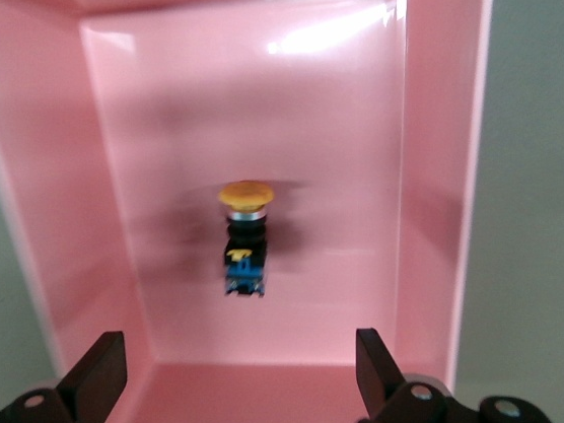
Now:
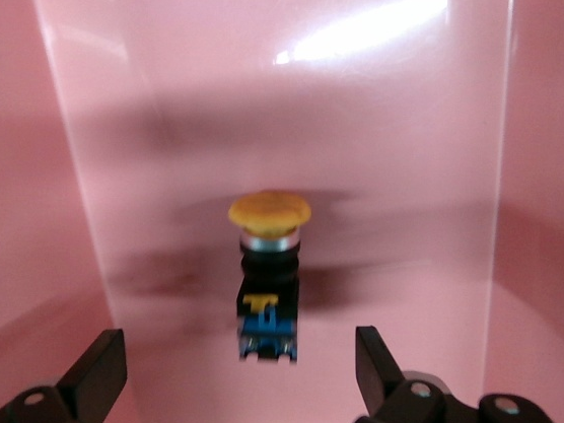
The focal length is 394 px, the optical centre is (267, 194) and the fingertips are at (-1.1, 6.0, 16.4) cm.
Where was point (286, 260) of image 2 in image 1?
[257, 227]
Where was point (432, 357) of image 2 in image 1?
[361, 295]
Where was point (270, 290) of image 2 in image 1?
[246, 247]
